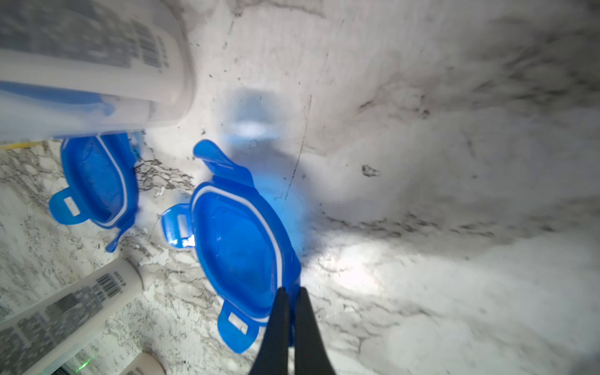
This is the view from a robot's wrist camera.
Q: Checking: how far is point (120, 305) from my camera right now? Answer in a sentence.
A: The camera sees point (120, 305) at a depth of 185 mm.
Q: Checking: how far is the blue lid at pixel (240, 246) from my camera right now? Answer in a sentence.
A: The camera sees the blue lid at pixel (240, 246) at a depth of 133 mm.
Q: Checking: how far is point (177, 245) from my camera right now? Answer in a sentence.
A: The camera sees point (177, 245) at a depth of 156 mm.
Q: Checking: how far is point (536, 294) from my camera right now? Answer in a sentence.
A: The camera sees point (536, 294) at a depth of 88 mm.
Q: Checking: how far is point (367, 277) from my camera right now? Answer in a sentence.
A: The camera sees point (367, 277) at a depth of 114 mm.
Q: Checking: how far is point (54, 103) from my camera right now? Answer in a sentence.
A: The camera sees point (54, 103) at a depth of 80 mm.
